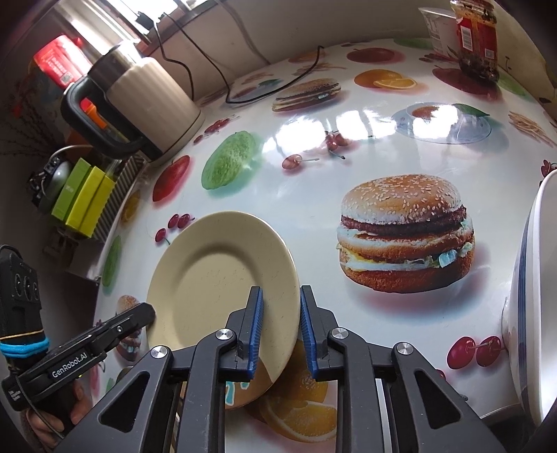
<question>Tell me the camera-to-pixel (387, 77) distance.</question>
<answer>It's roughly 0.187 m from the lens.</answer>
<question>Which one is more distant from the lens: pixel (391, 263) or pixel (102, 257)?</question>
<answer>Pixel (102, 257), it's more distant.</answer>
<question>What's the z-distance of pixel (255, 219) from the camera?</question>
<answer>Depth: 0.144 m.</answer>
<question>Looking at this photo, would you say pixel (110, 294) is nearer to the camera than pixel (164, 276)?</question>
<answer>No.</answer>
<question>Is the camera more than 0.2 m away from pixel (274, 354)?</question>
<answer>No.</answer>
